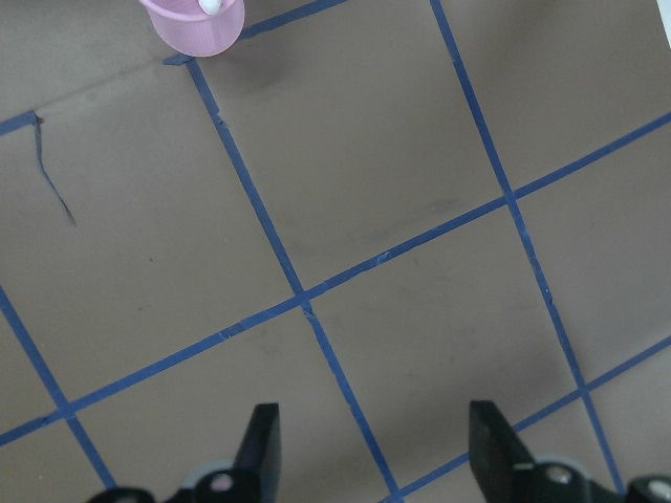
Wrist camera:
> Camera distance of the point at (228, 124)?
Roughly 45.0 centimeters.
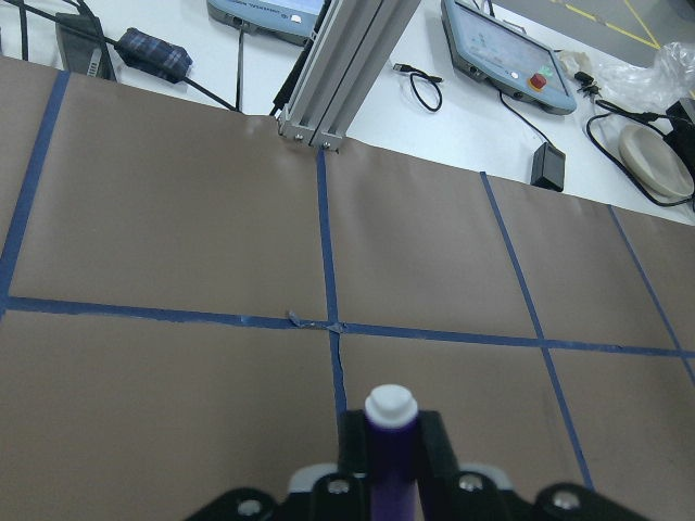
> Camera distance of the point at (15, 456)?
Roughly 29.6 centimeters.
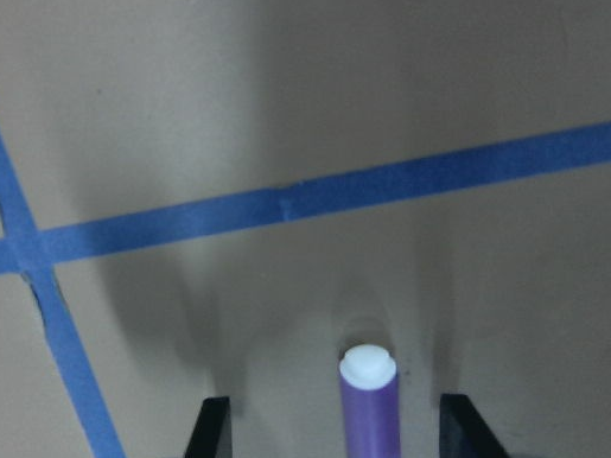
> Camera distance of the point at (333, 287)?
Roughly 14.9 centimeters.
